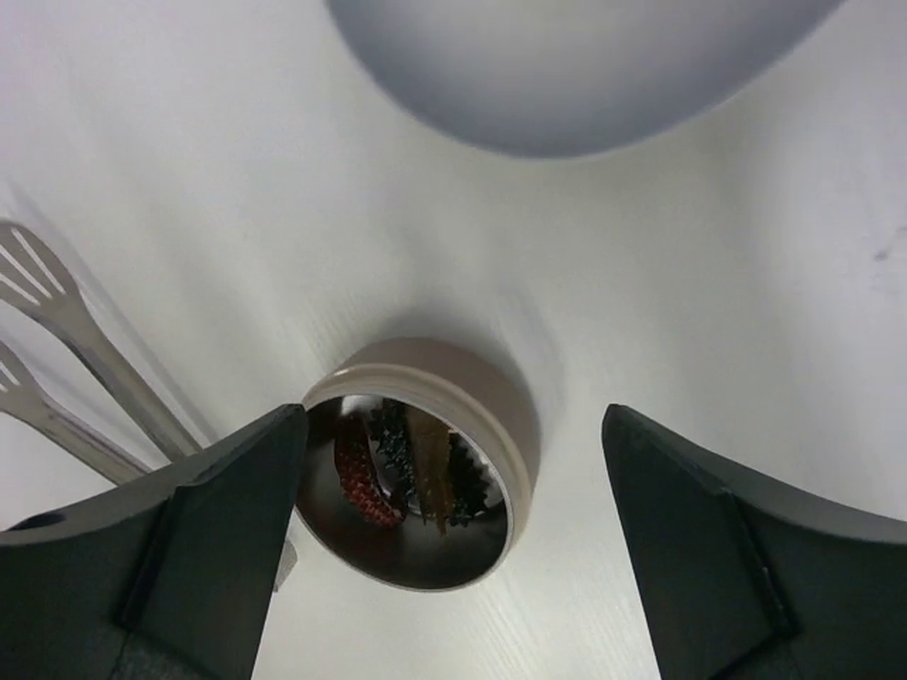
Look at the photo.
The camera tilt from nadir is 30 degrees.
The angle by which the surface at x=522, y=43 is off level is 19 degrees.
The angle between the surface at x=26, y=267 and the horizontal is 85 degrees.
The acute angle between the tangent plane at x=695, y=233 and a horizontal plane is 0 degrees.
